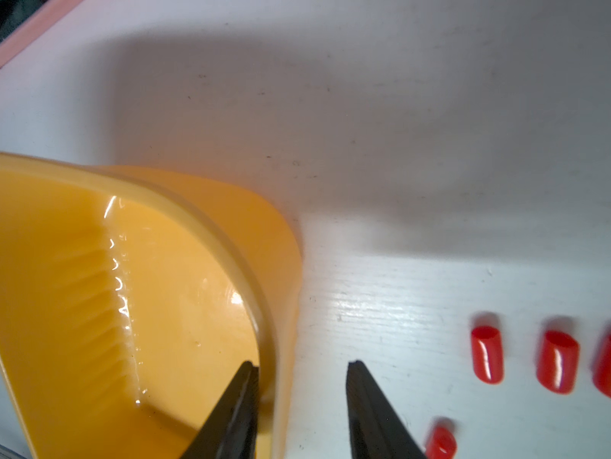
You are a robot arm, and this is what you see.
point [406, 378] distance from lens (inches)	5.6
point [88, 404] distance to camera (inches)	7.3
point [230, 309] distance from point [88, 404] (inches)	5.4
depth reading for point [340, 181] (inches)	4.8
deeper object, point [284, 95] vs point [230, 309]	point [230, 309]
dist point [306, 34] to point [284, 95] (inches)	1.0
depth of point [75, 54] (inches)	5.7
